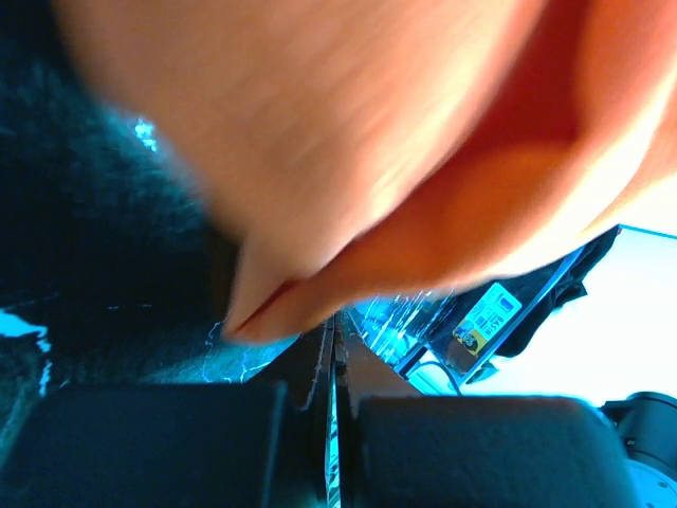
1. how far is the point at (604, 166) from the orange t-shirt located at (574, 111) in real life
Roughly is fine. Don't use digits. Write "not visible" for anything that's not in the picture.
not visible
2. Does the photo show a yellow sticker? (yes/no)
yes
